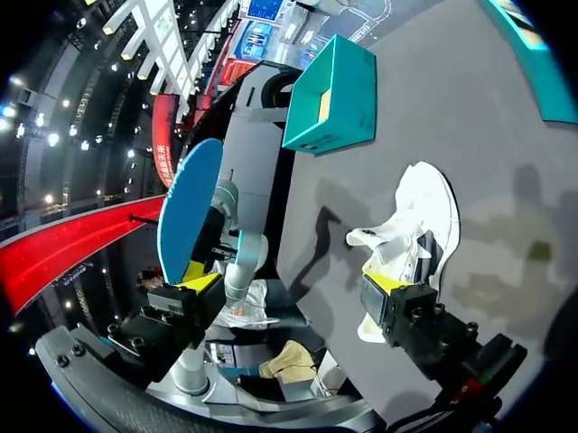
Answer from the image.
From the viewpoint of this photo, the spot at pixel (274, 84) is 249 centimetres away.
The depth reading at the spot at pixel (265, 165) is 261 centimetres.
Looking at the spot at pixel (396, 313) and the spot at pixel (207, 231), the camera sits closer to the spot at pixel (396, 313).
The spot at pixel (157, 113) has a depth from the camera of 472 centimetres.
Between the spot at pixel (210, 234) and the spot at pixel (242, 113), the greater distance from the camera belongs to the spot at pixel (242, 113).
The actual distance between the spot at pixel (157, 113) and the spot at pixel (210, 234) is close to 710 centimetres.
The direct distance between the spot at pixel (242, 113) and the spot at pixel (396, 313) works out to 282 centimetres.
